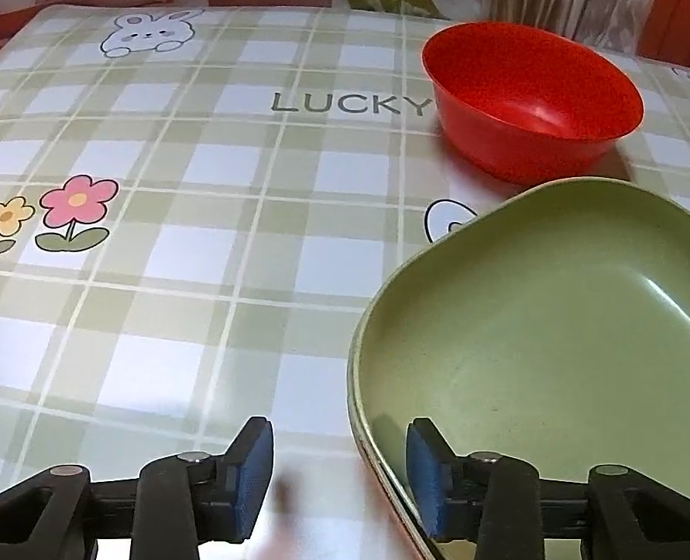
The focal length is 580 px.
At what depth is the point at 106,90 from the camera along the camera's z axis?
330mm

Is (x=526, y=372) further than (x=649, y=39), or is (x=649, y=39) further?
(x=649, y=39)

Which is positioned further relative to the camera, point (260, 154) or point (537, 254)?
point (260, 154)

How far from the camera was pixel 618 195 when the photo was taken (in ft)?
0.606

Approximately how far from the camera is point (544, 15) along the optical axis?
0.450 meters

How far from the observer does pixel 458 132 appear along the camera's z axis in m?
0.262

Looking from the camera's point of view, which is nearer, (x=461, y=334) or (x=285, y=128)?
(x=461, y=334)

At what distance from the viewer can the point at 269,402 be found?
199 millimetres

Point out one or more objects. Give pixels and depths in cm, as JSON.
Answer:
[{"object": "green plate", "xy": [563, 360], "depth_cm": 18.0}, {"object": "table", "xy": [114, 314], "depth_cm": 21.9}]

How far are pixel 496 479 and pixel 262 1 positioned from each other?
1.563 ft

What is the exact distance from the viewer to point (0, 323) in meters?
0.213

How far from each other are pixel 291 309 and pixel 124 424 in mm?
78

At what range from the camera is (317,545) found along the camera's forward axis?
165mm

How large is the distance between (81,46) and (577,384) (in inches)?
15.64

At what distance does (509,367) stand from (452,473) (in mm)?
79

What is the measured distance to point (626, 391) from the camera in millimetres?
174

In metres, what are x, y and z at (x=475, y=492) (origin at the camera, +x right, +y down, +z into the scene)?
(0.024, 0.039, 0.101)

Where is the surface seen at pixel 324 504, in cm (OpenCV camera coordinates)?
(-0.6, 7.1, 17.5)
